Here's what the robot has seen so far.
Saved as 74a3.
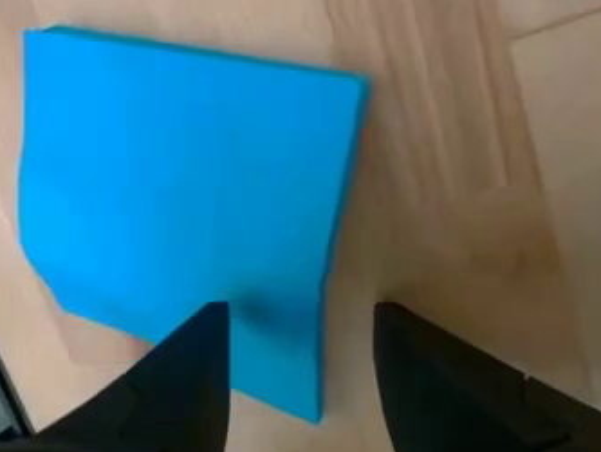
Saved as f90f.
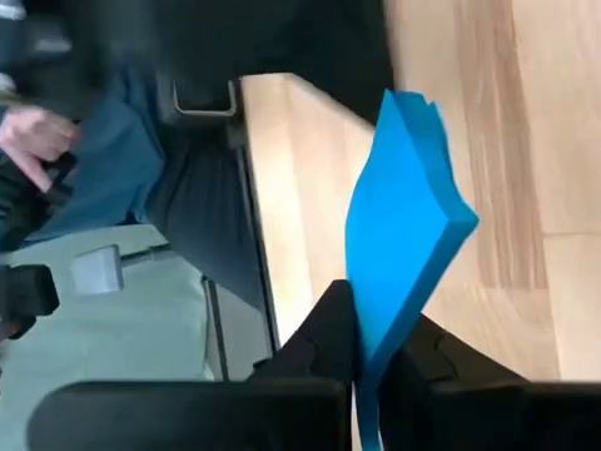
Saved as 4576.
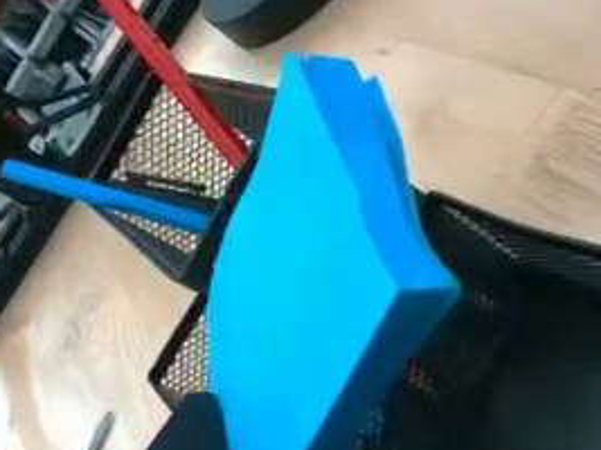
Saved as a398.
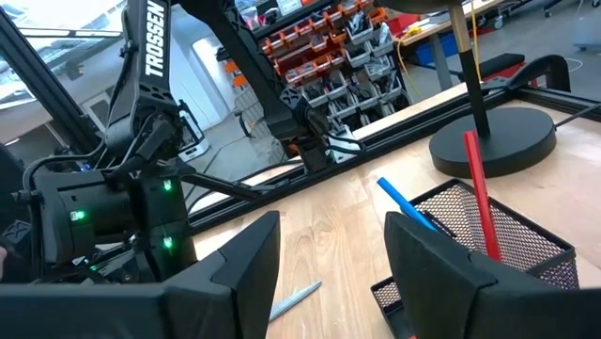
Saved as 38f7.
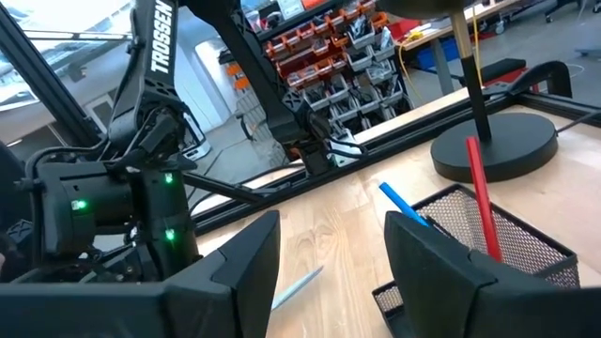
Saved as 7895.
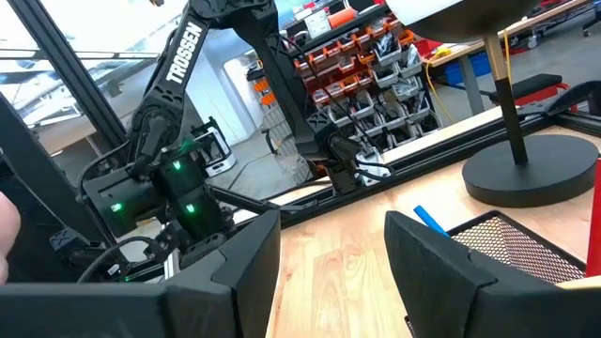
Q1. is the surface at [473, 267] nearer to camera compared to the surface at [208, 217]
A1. yes

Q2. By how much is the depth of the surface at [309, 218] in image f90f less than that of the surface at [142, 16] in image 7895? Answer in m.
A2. 3.995 m

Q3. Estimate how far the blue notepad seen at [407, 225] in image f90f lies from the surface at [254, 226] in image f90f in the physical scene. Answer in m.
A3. 0.240 m

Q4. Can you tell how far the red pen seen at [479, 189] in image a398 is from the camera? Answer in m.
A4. 0.211 m

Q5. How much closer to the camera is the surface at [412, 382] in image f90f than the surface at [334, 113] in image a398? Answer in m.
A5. 2.114 m

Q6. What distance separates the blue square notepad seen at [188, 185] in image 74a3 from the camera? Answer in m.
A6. 0.111 m

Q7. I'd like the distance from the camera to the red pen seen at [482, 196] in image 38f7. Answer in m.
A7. 0.211 m

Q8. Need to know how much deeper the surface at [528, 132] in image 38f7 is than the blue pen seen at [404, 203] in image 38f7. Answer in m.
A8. 0.159 m

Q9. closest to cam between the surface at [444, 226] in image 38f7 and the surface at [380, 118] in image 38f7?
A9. the surface at [444, 226] in image 38f7

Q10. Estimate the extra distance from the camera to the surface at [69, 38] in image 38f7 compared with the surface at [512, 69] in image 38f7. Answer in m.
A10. 1.770 m

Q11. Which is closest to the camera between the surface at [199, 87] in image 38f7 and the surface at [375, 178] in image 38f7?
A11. the surface at [375, 178] in image 38f7

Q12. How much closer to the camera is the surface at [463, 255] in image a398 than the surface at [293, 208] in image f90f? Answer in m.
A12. 0.193 m

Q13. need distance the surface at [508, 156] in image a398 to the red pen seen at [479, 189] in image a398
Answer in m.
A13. 0.199 m

